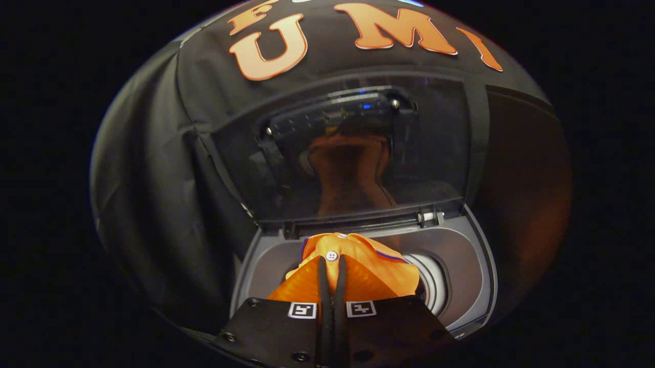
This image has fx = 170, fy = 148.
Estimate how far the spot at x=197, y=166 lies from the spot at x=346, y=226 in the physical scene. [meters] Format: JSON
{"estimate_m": 0.593}
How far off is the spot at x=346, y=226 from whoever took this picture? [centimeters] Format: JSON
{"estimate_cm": 32.4}
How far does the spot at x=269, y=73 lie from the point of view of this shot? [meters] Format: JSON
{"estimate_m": 0.381}
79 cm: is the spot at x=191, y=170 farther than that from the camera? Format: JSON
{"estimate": false}
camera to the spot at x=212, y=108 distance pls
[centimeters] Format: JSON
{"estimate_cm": 45.1}
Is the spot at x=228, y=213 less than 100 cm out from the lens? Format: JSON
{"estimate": true}
